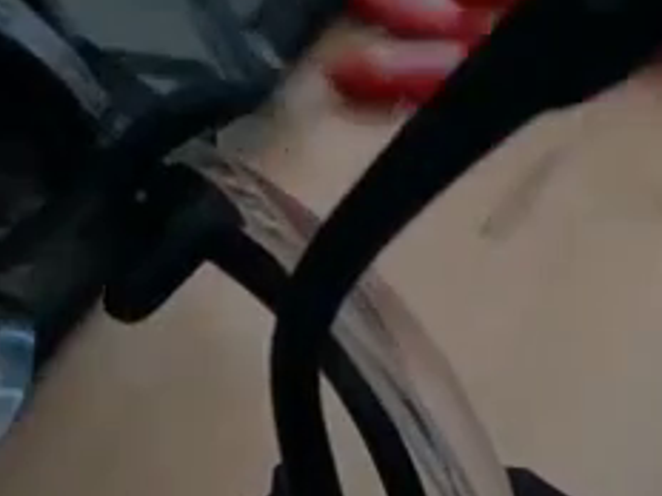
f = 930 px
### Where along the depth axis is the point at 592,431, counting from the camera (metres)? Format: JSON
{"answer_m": 0.245}

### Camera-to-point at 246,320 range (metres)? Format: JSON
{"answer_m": 0.305}

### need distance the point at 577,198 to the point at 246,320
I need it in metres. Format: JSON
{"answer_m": 0.116}

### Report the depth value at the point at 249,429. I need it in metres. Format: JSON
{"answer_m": 0.272}

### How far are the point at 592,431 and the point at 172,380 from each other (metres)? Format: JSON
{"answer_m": 0.131}

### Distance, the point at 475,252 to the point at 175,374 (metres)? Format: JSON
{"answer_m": 0.105}

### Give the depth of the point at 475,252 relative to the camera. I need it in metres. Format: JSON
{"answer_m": 0.303}

